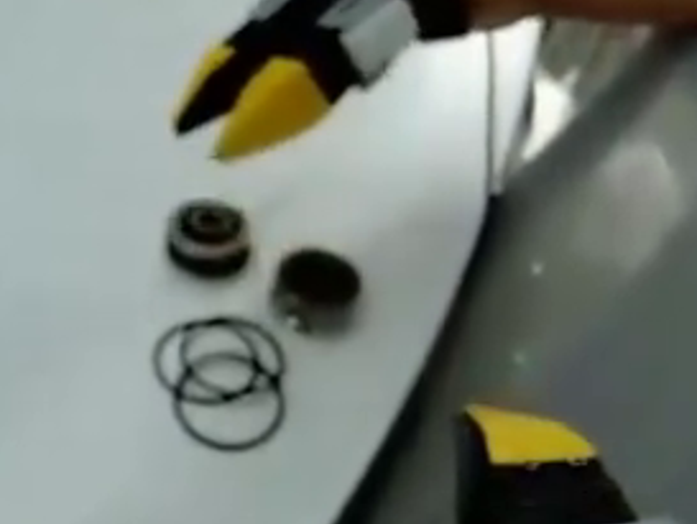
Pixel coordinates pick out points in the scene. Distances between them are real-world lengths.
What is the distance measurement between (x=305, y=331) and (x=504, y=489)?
0.549 ft

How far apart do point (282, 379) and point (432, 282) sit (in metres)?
0.11

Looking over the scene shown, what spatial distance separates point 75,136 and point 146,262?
12.5 cm

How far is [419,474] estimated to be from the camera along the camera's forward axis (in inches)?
8.49

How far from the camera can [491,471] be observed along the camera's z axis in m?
0.10

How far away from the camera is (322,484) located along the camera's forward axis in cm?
20.0

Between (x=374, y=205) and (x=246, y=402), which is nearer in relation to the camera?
(x=246, y=402)

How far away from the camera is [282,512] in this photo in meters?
0.19

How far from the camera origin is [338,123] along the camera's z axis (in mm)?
403

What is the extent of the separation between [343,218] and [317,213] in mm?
16

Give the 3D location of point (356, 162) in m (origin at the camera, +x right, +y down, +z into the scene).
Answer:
(0.006, -0.067, 0.369)

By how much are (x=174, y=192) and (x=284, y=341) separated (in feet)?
0.38

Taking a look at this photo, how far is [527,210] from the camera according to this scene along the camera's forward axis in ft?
1.14

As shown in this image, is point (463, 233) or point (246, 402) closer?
point (246, 402)

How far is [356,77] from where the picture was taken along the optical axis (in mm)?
218

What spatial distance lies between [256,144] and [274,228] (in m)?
0.09

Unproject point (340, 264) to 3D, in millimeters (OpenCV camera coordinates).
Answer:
(-4, 1, 261)

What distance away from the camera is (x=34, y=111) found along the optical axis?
32.1 cm

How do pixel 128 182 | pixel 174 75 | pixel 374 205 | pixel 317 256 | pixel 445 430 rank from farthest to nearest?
pixel 174 75, pixel 374 205, pixel 128 182, pixel 317 256, pixel 445 430

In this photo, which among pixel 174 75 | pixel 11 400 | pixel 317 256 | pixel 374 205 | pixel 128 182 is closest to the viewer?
pixel 11 400

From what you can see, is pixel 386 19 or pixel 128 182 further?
pixel 128 182

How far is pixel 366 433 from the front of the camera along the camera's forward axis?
0.22 metres

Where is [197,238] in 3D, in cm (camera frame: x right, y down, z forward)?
(-7.1, -1.0, 24.9)
